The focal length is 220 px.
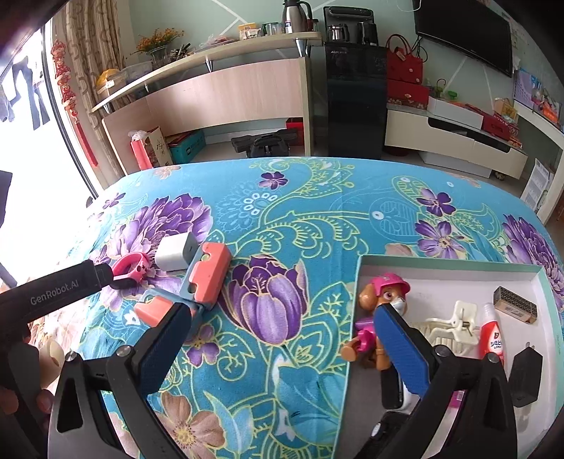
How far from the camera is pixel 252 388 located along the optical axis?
141 millimetres

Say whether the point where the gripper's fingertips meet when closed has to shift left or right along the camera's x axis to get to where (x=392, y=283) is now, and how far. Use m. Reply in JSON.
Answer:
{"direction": "right", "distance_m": 0.083}

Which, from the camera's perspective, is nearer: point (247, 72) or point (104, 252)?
point (104, 252)

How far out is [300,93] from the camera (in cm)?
108.1

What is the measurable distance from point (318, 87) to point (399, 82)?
0.526 metres

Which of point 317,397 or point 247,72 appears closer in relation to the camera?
point 317,397

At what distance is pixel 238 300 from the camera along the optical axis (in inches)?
7.85

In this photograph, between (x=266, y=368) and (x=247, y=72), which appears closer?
(x=266, y=368)

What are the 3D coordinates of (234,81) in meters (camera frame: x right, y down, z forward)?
(-0.292, -1.011, 1.056)

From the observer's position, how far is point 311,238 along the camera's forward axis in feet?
0.785

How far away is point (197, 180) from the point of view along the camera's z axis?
14.06 inches

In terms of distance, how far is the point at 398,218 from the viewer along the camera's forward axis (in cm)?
24.3

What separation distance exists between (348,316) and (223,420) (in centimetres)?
13.9

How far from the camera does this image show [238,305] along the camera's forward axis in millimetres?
196

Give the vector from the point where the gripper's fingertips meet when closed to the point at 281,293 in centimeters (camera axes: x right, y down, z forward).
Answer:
(0.0, 1.1, 7.1)

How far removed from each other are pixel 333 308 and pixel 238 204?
0.616 ft

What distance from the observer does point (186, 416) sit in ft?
0.404

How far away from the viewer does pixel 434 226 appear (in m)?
0.229

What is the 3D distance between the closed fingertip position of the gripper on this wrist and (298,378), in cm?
7.2

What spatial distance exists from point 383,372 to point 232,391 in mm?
117

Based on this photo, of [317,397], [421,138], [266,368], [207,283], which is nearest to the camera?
[317,397]

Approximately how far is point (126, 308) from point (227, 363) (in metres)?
0.147

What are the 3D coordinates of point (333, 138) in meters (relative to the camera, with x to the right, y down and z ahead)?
(0.301, -0.595, 1.112)

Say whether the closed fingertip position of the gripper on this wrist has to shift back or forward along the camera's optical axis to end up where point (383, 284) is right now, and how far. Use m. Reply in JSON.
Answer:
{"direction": "forward", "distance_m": 0.022}

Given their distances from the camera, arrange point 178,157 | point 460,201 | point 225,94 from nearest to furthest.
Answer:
point 460,201 → point 225,94 → point 178,157

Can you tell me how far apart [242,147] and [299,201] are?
106.1 centimetres

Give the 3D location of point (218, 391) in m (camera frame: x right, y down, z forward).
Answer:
(-0.051, 0.120, 0.140)
